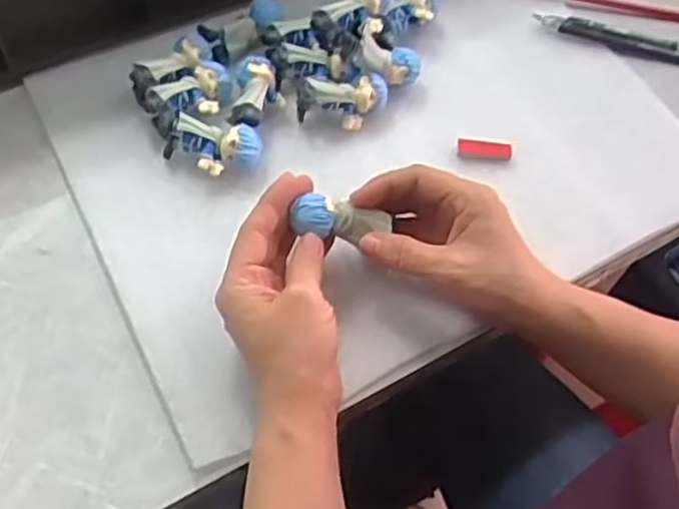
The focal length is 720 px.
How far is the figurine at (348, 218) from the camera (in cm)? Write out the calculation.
Endpoints: (289, 209), (392, 230)
Physical span ≈ 6.2 cm
Apparent span = √((392 - 289)² + (230 - 209)²) = 105 px
Depth = focal length · physical span / apparent span = 720 · 6.2 / 105 = 42.5 cm
